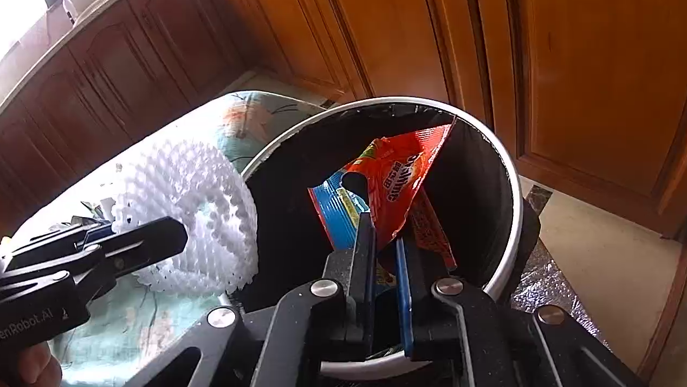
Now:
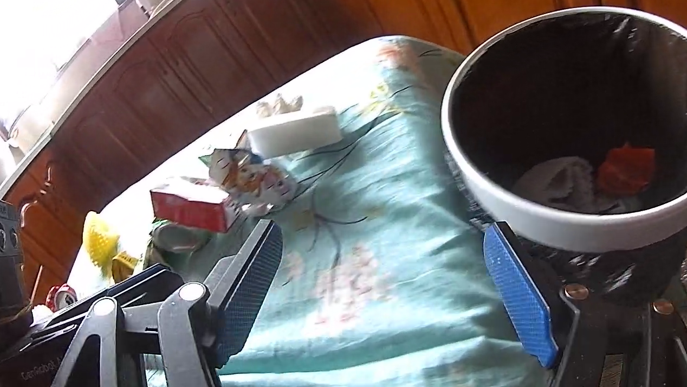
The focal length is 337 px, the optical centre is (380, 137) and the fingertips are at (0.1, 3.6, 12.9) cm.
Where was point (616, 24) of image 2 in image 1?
[427, 118]
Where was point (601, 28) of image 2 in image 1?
[410, 121]
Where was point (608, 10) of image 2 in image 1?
[421, 102]
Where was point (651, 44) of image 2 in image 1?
[465, 142]
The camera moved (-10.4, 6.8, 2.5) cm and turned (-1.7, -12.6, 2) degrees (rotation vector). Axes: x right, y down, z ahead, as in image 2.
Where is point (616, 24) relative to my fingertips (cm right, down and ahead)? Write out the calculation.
In image 1: (427, 118)
Lens distortion: too large to triangulate
Estimated depth ~ 21.7 cm
Right of the camera ~ 19.6 cm
Down from the camera ~ -9.4 cm
Offset = (right, down, depth) - fingertips = (19.6, -9.4, 21.7) - (0.1, 3.6, 12.9) = (19.5, -13.0, 8.8) cm
Between the fingers? no
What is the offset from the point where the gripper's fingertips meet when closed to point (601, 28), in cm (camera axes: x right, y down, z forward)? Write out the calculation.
In image 1: (410, 121)
Lens distortion: too large to triangulate
Estimated depth ~ 23.0 cm
Right of the camera ~ 18.7 cm
Down from the camera ~ -9.3 cm
Offset = (right, down, depth) - fingertips = (18.7, -9.3, 23.0) - (0.1, 3.6, 12.9) = (18.6, -12.9, 10.1) cm
Between the fingers? no
